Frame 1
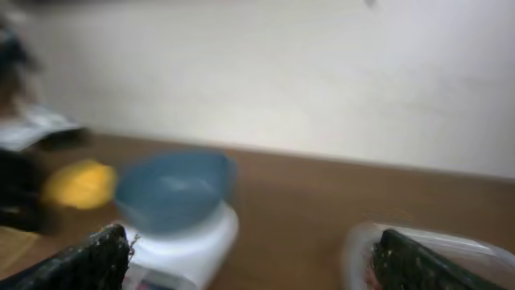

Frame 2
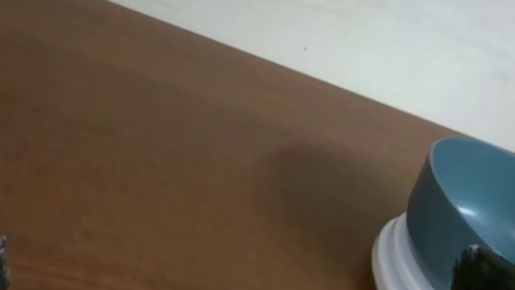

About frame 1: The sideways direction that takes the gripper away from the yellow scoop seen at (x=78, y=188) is right.
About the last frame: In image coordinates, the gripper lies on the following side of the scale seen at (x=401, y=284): left.
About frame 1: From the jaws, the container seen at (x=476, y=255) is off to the right as seen in the photo.
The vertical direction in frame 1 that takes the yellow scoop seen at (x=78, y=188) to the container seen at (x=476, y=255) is down.
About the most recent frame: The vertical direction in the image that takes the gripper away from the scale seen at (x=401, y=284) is up.
